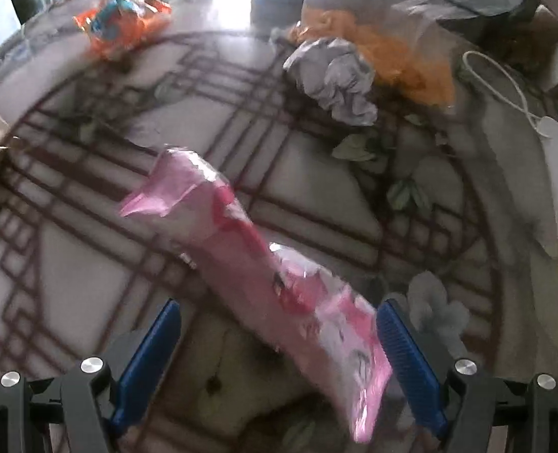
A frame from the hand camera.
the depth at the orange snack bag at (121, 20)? 7.6 inches
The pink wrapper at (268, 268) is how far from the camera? 4.8 inches
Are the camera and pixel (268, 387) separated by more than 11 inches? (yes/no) no
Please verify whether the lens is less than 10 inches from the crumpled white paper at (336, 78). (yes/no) yes
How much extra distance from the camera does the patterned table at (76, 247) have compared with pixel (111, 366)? 3.6 inches
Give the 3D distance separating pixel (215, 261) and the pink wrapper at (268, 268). 1.0 inches
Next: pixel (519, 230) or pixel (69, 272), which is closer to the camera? pixel (69, 272)
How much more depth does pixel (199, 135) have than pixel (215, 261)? 3.0 inches
